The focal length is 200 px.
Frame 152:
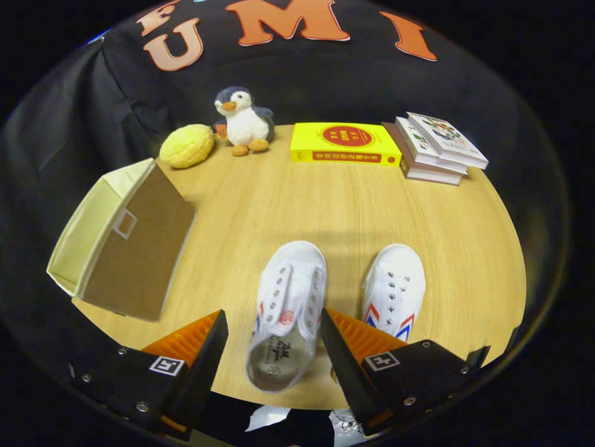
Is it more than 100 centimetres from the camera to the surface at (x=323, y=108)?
no
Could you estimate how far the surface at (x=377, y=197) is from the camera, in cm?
38.1 centimetres
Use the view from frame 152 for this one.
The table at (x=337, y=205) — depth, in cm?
37.5 centimetres
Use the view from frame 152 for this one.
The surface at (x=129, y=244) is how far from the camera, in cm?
20.7 centimetres
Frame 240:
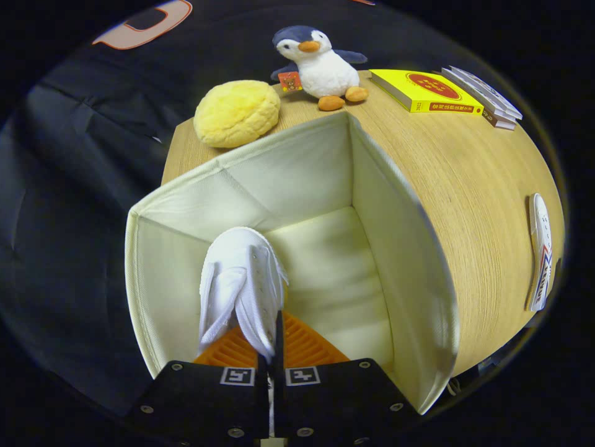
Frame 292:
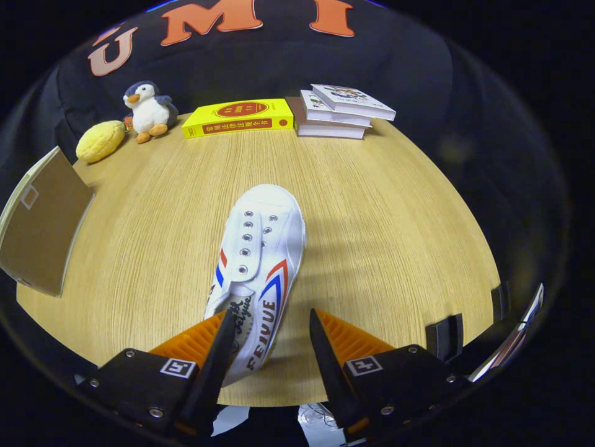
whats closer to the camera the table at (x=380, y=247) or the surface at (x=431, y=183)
the table at (x=380, y=247)
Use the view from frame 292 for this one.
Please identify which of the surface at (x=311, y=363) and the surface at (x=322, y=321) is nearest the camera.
the surface at (x=322, y=321)
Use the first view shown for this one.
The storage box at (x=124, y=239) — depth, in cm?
19.6 centimetres
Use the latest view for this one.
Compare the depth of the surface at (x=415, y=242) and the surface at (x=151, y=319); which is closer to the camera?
the surface at (x=151, y=319)
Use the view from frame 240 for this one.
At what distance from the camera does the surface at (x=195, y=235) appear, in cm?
22.8 centimetres
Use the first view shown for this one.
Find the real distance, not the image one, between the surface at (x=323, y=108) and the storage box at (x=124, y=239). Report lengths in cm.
71.8 centimetres
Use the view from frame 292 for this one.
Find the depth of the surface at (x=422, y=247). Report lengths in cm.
25.7 centimetres
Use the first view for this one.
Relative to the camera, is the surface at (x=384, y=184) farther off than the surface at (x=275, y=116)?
no
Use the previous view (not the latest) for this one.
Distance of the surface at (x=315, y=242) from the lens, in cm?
25.5 centimetres
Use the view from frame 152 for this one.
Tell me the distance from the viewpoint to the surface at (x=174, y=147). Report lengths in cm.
44.0 centimetres
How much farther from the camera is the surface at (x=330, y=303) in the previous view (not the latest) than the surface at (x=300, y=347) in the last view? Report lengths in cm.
6.0 centimetres
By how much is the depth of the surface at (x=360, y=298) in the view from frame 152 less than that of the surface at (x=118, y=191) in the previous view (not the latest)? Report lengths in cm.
23.3 centimetres
